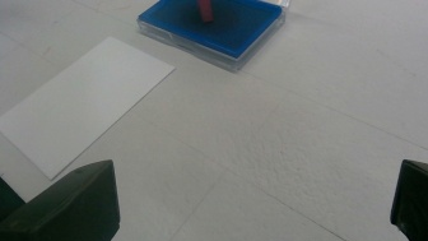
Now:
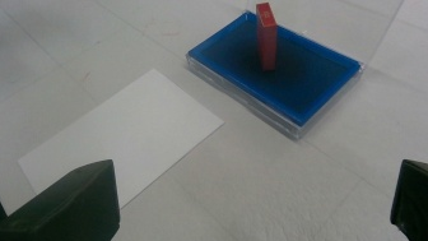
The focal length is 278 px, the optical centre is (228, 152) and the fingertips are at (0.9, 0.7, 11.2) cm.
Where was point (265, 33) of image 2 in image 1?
out of view
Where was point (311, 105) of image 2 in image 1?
[244, 41]
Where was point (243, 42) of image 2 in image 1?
[185, 3]
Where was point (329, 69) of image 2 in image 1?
[257, 14]
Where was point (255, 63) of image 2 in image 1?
[196, 17]
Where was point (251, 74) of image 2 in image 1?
[193, 26]
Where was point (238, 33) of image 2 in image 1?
out of view
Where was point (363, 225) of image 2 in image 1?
[292, 122]
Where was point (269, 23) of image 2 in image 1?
out of view
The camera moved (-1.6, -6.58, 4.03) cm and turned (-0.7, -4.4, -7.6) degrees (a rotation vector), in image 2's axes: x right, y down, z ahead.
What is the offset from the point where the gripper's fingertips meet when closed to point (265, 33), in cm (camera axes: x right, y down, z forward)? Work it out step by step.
Same point in image 1: out of view, so can't triangulate
Depth: about 20.7 cm
Right of the camera = (x - centre x) * depth / focal length = (265 - 228) * 20.7 / 278 = 2.8 cm
Down from the camera = (y - centre y) * depth / focal length = (33 - 152) * 20.7 / 278 = -8.9 cm
Offset = (right, down, depth) - fingertips = (2.8, -8.9, 20.7) - (0.9, 0.7, 11.2) = (1.9, -9.6, 9.5) cm
Would the fingertips close on that exact spot? no
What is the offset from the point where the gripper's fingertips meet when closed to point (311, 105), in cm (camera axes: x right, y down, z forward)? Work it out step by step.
Same point in image 1: (244, 41)
Lens distortion: small
With the camera's turn undone = (244, 41) rotated by (0.7, 4.4, 7.6) degrees = (281, 41)
Parallax in y = 41 - 105 = -64 px
Pixels from centre = 41 - 152 = -111 px
Depth = (focal length * move down - pixels from centre * move ahead) / parallax = (278 * (-6.58) - (-111) * 4.03) / (-64) = (-1829.24 - (-447.33)) / (-64) = -1381.91 / (-64) = 21.6 cm
Right of the camera = (x - centre x) * depth / focal length = (311 - 228) * 21.6 / 278 = 6.4 cm
Down from the camera = (y - centre y) * depth / focal length = (105 - 152) * 21.6 / 278 = -3.7 cm
Offset = (right, down, depth) - fingertips = (6.4, -3.7, 21.6) - (0.9, 0.7, 11.2) = (5.5, -4.4, 10.4) cm
Would the fingertips close on that exact spot? no
